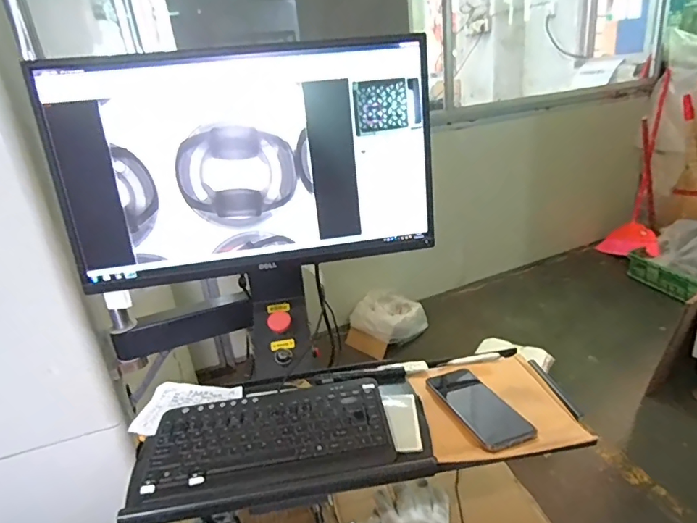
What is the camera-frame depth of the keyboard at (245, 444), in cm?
61.7
